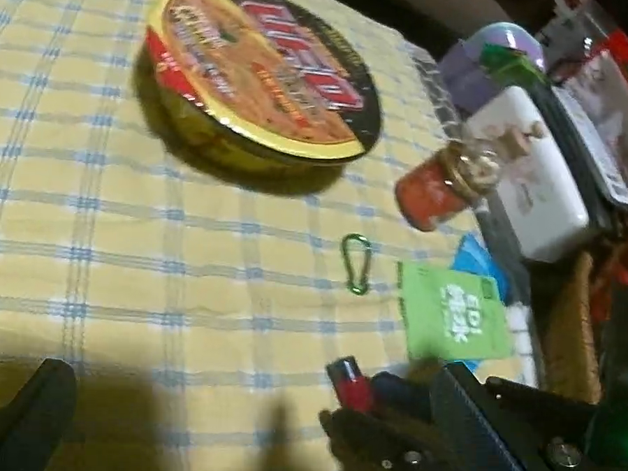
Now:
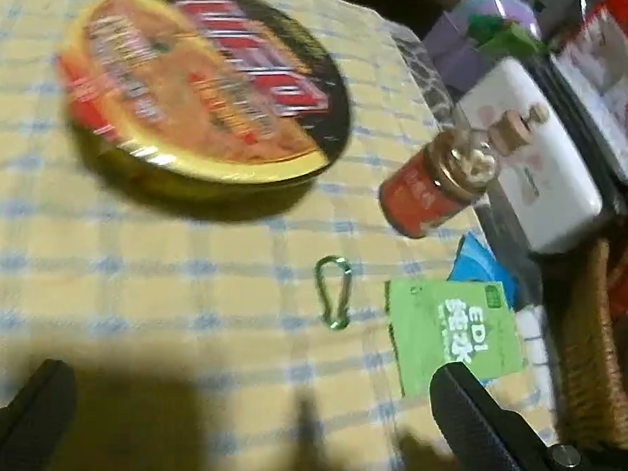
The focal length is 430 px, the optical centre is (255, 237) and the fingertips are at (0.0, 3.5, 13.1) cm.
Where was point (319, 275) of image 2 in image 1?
[345, 248]
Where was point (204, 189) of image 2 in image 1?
[262, 159]
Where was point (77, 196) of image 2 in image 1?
[146, 153]
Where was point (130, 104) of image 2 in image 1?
[207, 80]
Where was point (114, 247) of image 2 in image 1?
[178, 201]
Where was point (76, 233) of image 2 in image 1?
[145, 184]
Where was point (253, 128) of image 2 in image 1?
[305, 115]
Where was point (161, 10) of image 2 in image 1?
[229, 7]
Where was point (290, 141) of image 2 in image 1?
[335, 129]
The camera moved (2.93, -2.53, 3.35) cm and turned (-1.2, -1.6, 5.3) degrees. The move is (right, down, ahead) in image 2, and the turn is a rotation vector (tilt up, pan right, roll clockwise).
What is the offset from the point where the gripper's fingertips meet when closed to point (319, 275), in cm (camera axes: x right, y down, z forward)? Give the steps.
Match in image 1: (345, 248)
Lens distortion: small
Corrected for the turn = (345, 248) rotated by (1.2, 1.6, -5.3) degrees = (358, 230)
Shift in y = 230 - 275 = -45 px
Pixels from centre = 230 - 237 = -7 px
Depth = (focal length * move down - pixels from centre * move ahead) / shift = (430 * (-2.53) - (-7) * 3.35) / (-45) = (-1087.9 - (-23.45)) / (-45) = -1064.45 / (-45) = 23.7 cm
Right of the camera = (x - centre x) * depth / focal length = (319 - 255) * 23.7 / 430 = 3.5 cm
Down from the camera = (y - centre y) * depth / focal length = (275 - 237) * 23.7 / 430 = 2.1 cm
Offset = (right, down, depth) - fingertips = (3.5, 2.1, 23.7) - (0.0, 3.5, 13.1) = (3.5, -1.4, 10.6) cm
Between the fingers? no
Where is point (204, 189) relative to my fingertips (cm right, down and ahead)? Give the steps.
Match in image 1: (262, 159)
Lens distortion: small
Corrected for the turn = (262, 159) rotated by (1.2, 1.6, -5.3) degrees = (266, 149)
Shift in x = 266 - 204 = 62 px
Pixels from centre = 266 - 255 = 11 px
Depth = (focal length * move right - pixels from centre * move ahead) / shift = (430 * 2.93 - 11 * 3.35) / 62 = (1259.9 - 36.85) / 62 = 1223.05 / 62 = 19.7 cm
Right of the camera = (x - centre x) * depth / focal length = (204 - 255) * 19.7 / 430 = -2.3 cm
Down from the camera = (y - centre y) * depth / focal length = (189 - 237) * 19.7 / 430 = -2.2 cm
Offset = (right, down, depth) - fingertips = (-2.3, -2.2, 19.7) - (0.0, 3.5, 13.1) = (-2.3, -5.7, 6.6) cm
Between the fingers? no
